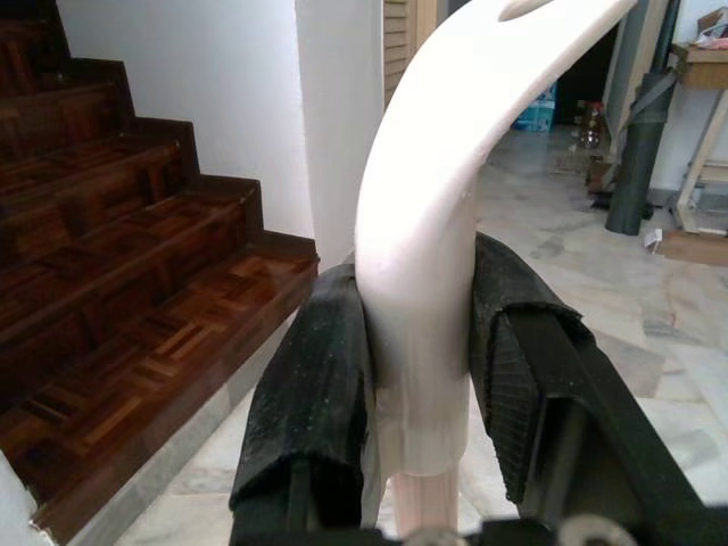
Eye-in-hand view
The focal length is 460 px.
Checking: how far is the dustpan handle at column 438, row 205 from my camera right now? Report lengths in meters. 0.064m.
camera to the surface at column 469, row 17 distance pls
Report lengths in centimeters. 6.5cm.
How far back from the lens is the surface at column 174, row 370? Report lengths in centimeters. 96.6cm.
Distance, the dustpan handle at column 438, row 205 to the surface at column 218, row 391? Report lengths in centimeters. 108.2cm.
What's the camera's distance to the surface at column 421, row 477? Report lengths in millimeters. 103mm.
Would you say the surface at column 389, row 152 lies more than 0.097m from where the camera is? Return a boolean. False
